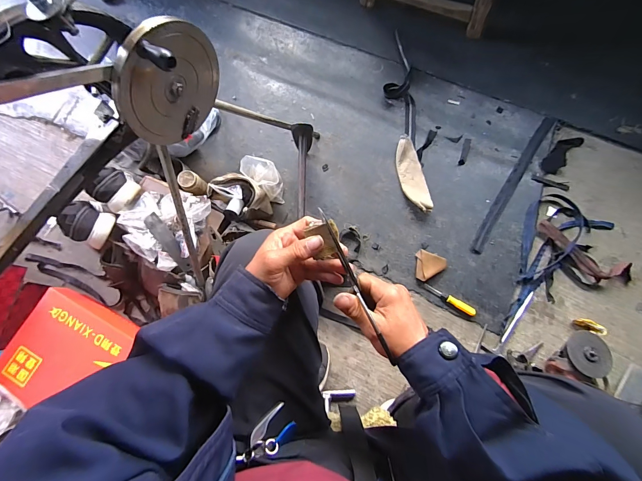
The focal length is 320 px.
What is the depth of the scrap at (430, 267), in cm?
80.7
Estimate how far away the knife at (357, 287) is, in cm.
36.3
